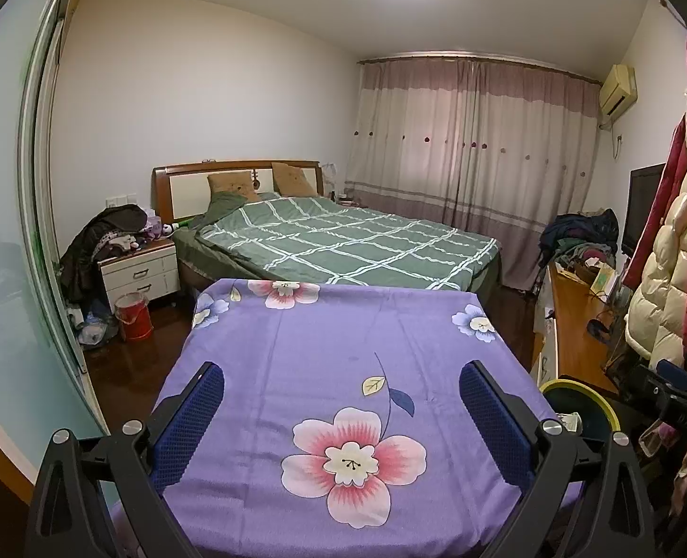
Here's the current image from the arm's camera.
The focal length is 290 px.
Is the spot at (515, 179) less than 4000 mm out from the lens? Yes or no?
yes
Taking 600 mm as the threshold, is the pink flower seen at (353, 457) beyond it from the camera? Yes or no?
no
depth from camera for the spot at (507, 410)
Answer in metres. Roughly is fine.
0.08 m or so.
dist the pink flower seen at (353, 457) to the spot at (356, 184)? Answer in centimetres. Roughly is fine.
The distance is about 369 cm.
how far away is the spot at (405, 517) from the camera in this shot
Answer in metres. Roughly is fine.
Around 0.22 m.
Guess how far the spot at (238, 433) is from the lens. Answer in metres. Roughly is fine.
Depth: 0.31 m.
